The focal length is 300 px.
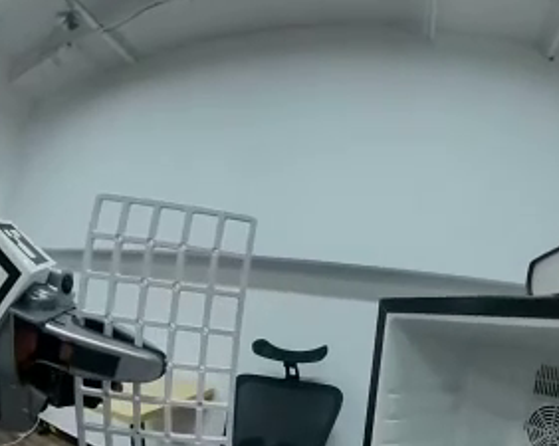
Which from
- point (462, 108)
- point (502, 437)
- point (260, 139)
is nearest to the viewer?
point (502, 437)

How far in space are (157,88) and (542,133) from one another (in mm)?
2543

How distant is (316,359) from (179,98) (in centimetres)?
194.9

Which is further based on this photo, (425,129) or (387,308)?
(425,129)

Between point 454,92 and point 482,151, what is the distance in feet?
1.351

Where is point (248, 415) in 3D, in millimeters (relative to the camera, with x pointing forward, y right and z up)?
(1160, -179, -812)

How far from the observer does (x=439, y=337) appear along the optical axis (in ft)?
1.288

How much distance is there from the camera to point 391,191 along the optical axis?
142.9cm

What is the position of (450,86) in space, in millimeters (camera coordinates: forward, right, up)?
(1528, 897, 835)

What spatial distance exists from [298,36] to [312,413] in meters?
2.244

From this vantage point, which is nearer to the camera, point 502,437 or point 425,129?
point 502,437

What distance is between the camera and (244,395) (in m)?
1.242

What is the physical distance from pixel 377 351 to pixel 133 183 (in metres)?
2.076

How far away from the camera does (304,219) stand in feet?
5.061

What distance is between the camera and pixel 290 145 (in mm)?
1719

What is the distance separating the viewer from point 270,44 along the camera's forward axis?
81.55 inches

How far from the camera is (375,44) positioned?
1794 mm

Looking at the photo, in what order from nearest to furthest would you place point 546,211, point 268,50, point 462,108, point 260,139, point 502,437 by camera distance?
point 502,437
point 546,211
point 462,108
point 260,139
point 268,50

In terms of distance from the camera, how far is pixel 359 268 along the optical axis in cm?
140.4

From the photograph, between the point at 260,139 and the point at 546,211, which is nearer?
the point at 546,211

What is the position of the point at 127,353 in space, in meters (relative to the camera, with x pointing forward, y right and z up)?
(0.231, -0.129, -0.097)

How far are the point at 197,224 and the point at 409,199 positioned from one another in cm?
116.1

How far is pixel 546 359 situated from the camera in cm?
28.9
